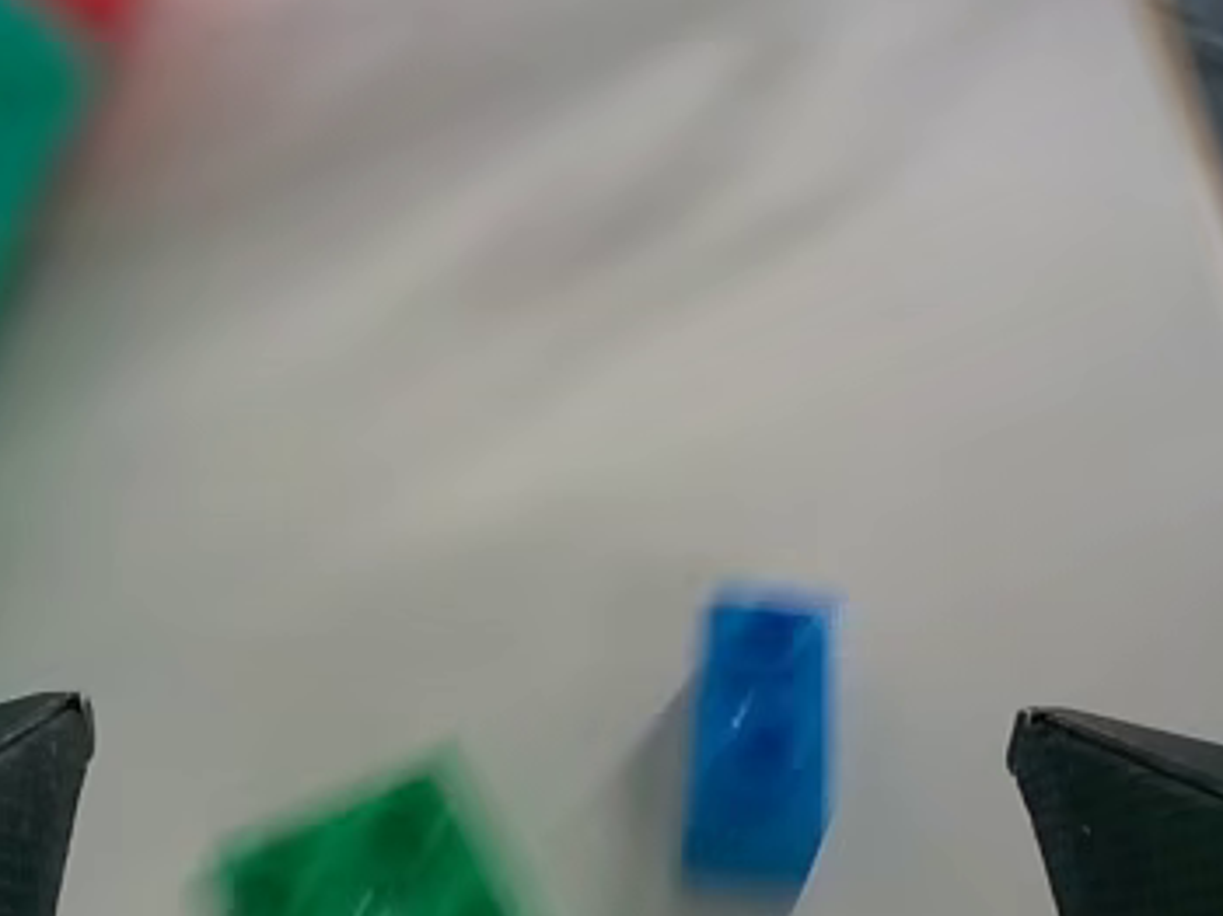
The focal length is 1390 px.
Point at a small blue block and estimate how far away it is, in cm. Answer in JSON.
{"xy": [763, 728], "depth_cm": 16.9}
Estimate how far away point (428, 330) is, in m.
0.229
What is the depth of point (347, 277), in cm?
24.0
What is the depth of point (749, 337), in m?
0.221
